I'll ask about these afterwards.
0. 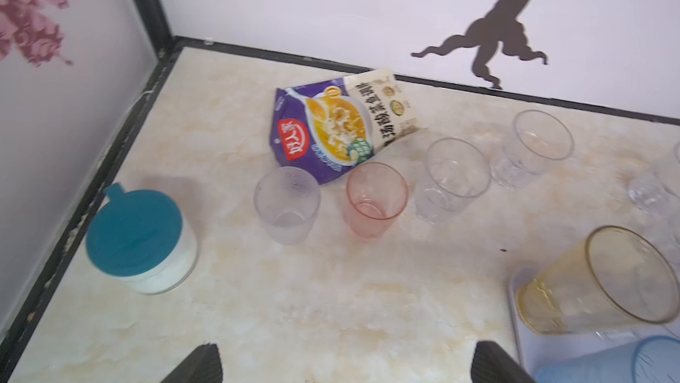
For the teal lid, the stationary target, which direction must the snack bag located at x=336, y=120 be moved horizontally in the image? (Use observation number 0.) left
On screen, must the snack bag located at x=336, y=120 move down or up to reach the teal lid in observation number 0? down
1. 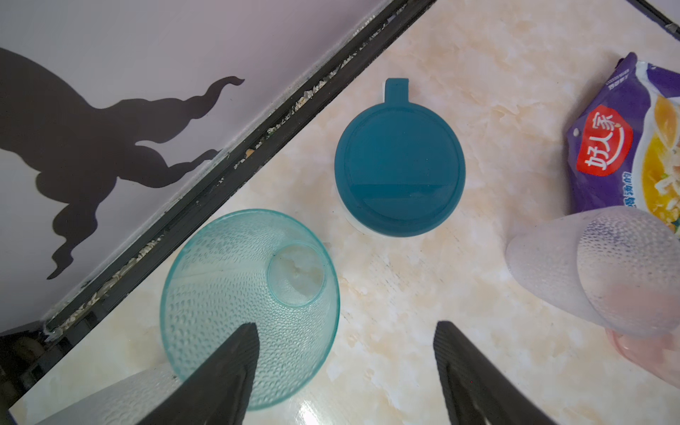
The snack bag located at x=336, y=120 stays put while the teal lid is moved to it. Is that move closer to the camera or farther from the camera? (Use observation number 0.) farther
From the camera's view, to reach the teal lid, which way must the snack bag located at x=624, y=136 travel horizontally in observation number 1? left
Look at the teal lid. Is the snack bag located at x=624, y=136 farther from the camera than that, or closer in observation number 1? farther
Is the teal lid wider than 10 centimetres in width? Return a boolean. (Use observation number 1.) false
